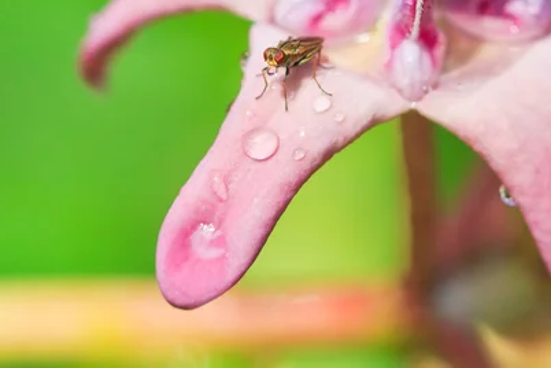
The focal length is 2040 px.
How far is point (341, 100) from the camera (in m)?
0.130
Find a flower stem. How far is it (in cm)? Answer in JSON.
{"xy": [421, 199], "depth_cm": 15.3}
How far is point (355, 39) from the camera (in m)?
0.138
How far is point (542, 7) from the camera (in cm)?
13.7
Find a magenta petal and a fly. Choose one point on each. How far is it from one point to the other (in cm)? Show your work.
Magenta petal: pixel (259, 170), depth: about 12.6 cm
Fly: pixel (292, 59), depth: about 13.1 cm
Gap across the image: about 0.7 cm
Depth gap = 13.1 - 12.6 = 0.5 cm
Total distance = sqrt(gap across the image^2 + depth gap^2) = sqrt(0.7^2 + 0.5^2) = 0.9 cm
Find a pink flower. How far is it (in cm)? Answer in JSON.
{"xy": [406, 43], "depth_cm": 13.4}
